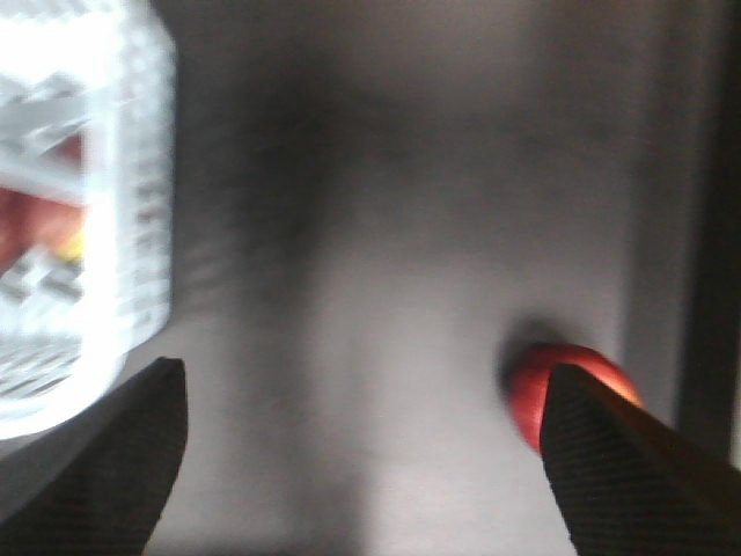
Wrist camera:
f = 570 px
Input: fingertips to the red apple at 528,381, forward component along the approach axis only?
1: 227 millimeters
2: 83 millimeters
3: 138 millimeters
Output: 1
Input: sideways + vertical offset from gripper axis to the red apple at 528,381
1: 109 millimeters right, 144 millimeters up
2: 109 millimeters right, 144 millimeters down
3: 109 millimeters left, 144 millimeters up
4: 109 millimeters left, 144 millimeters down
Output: 2
